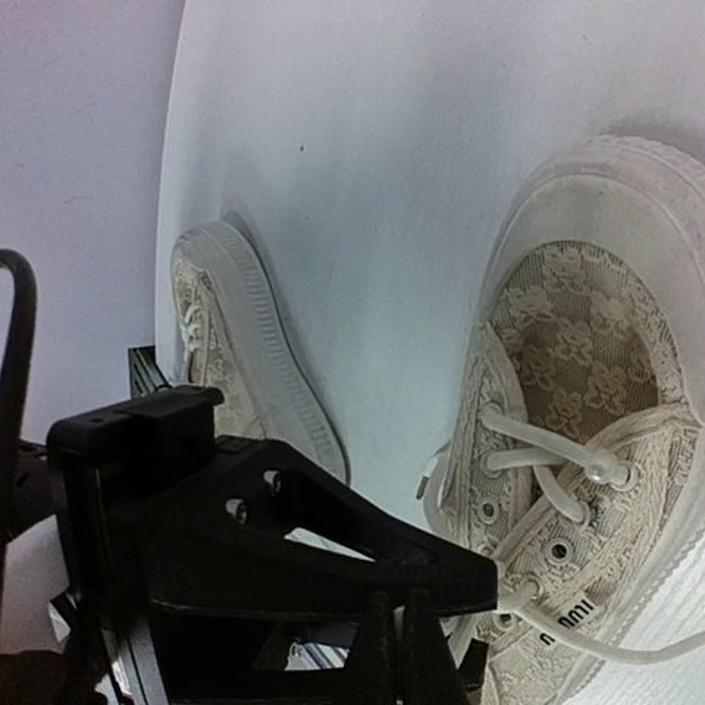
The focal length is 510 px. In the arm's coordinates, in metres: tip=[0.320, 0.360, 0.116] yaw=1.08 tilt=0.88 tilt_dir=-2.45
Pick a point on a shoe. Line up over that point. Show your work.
Shoe: pixel (238, 353)
Going straight down, the gripper lands at: (482, 566)
Gap right in the image ≈ -0.247 m
Gap up in the image ≈ 0.014 m
Image right, in the arm's axes = (cos(yaw), sin(yaw)) = (cos(1.08), sin(1.08)) = (0.471, 0.882)
Image up, in the arm's axes = (-sin(yaw), cos(yaw)) = (-0.882, 0.471)
Move = gap right * image right + gap up * image up = -0.247 * (0.471, 0.882) + 0.014 * (-0.882, 0.471) = (-0.129, -0.211) m
Target = tip + move = (0.320, 0.360) + (-0.129, -0.211) = (0.191, 0.149) m
Distance to move = sqrt((-0.129)^2 + (-0.211)^2) = 0.247 m
Lined up already (within 0.02 m)? 0.247 >= 0.02, so no
